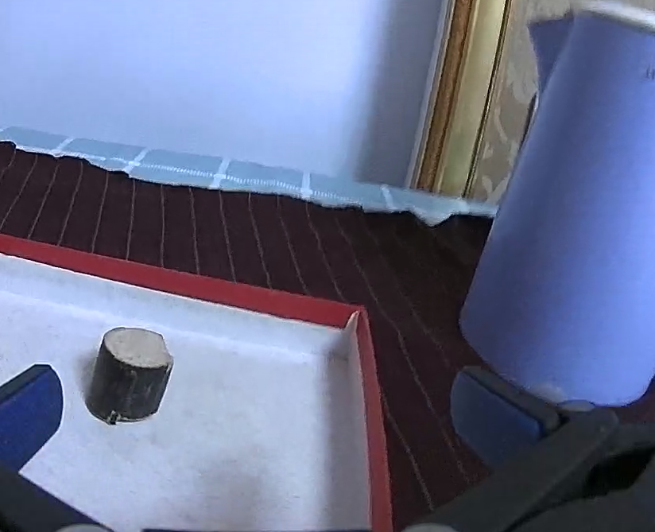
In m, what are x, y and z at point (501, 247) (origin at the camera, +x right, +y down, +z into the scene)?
(0.111, -0.011, 0.365)

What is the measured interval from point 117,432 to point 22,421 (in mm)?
149

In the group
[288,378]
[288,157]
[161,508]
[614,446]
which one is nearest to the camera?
[614,446]

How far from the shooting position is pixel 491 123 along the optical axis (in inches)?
28.11

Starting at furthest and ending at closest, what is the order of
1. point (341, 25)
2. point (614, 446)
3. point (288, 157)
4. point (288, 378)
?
point (288, 157) > point (341, 25) > point (288, 378) > point (614, 446)

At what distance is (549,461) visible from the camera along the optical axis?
0.249ft

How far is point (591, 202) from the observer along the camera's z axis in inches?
12.10

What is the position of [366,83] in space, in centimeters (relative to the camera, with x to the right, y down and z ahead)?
(5.9, -25.6, 80.8)

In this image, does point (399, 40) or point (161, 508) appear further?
point (399, 40)

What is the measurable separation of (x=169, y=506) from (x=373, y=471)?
0.081 meters

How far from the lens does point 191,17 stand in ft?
2.580

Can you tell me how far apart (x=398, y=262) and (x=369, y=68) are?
1.395ft

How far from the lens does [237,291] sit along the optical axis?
0.317 metres

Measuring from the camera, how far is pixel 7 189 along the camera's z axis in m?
0.446

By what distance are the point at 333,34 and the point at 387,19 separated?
0.079m

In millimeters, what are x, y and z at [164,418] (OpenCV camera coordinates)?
(-73, 70, 257)

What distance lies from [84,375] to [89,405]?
2.6 cm

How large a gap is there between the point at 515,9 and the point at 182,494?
660 mm

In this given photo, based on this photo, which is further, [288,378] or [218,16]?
[218,16]

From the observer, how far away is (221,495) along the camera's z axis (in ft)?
0.742

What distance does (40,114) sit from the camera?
0.860 meters

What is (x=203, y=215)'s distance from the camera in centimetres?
47.7

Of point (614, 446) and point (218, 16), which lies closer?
point (614, 446)
